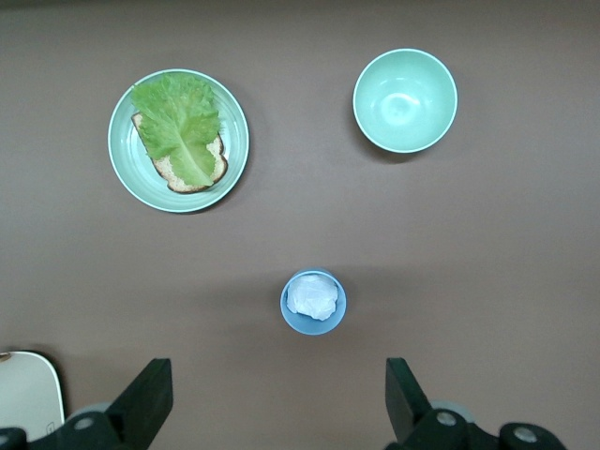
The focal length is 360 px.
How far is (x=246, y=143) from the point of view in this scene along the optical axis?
513 mm

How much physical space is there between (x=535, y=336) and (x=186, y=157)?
568mm

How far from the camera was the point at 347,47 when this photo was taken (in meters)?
0.518

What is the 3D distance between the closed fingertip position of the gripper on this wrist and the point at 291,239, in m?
0.374

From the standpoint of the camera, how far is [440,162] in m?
0.524

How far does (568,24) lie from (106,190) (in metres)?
0.706

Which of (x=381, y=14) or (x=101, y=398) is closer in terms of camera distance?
(x=381, y=14)

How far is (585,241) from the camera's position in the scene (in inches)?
20.70

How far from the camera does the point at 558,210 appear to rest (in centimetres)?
52.4

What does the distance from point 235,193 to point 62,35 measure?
1.123 feet

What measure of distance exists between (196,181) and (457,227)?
1.237ft

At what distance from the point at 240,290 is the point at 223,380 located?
141 millimetres

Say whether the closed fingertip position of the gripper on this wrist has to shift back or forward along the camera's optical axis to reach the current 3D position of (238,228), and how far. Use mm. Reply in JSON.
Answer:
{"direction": "forward", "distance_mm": 372}

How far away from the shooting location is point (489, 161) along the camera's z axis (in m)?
0.522

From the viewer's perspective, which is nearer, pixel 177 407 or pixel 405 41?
pixel 405 41

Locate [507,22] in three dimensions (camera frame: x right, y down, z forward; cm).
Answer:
(29.1, -29.4, 51.1)

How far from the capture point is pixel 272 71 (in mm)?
522

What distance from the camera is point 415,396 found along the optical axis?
118 mm

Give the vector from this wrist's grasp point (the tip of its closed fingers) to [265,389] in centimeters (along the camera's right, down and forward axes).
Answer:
(-4.6, 18.1, 38.4)

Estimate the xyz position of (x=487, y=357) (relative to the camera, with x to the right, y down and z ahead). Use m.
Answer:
(0.276, 0.192, 0.538)

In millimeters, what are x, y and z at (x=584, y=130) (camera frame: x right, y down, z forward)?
(404, -141, 517)

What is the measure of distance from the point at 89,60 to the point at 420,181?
0.514 metres

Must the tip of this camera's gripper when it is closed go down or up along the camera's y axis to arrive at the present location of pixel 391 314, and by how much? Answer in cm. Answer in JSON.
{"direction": "down", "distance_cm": 6.4}

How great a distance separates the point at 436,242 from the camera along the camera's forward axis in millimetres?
531
